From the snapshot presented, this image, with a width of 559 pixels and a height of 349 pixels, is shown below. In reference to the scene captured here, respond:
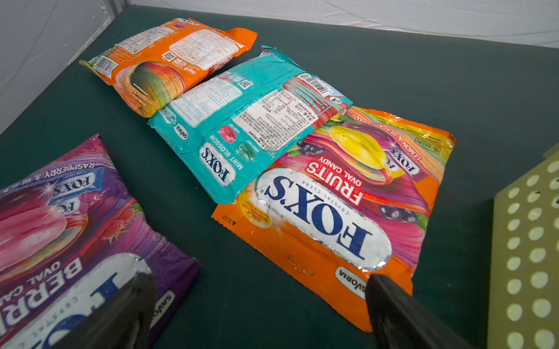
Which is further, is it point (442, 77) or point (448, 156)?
point (442, 77)

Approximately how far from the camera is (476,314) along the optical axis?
0.524 ft

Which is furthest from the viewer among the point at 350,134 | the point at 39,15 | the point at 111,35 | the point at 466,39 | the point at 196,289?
the point at 466,39

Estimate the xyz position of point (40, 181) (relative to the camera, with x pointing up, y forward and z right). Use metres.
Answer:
(-0.005, 0.139, -0.162)

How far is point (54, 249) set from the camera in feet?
0.386

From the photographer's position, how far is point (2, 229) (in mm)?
120

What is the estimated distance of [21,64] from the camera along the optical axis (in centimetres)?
22.0

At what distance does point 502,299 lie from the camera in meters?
0.155

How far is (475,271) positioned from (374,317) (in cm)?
12.4

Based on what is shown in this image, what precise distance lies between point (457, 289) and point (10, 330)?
25.2 centimetres

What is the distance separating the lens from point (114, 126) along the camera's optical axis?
0.205 meters

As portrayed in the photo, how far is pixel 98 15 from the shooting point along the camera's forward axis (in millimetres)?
312

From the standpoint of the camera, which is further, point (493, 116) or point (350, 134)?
point (493, 116)

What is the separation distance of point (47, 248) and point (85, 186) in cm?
3.9

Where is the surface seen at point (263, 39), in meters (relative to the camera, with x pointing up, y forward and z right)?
(0.187, 0.319, -0.024)

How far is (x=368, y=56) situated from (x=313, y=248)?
0.281m

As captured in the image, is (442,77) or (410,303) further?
(442,77)

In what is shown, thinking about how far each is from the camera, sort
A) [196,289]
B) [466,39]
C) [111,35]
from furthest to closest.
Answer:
[466,39], [111,35], [196,289]

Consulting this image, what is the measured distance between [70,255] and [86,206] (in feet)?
0.102

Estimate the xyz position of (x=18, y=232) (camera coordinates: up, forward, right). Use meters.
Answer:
(-0.032, 0.120, -0.152)

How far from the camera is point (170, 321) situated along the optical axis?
0.440 feet

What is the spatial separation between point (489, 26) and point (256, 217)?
47.0cm

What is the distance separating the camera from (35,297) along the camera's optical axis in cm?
10.4
